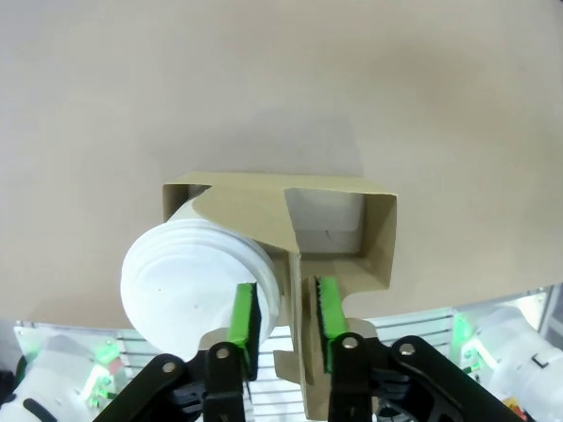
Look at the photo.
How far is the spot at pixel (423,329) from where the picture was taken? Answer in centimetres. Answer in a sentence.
Seen from the camera, the spot at pixel (423,329) lies at a depth of 58.1 centimetres.
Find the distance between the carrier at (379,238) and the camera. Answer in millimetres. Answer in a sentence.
Looking through the camera, the carrier at (379,238) is about 321 millimetres away.
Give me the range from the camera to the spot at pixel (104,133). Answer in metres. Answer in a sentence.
Relative to the camera, the spot at pixel (104,133) sits at a depth of 0.315 metres.
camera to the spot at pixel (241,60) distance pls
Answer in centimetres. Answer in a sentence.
The estimated depth of the spot at pixel (241,60) from the camera is 31.0 centimetres.
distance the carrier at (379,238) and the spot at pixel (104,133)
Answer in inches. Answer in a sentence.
In the real scene, the carrier at (379,238) and the spot at pixel (104,133) are separated by 11.7 inches, point to point.
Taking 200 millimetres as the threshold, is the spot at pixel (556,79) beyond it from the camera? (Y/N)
Y
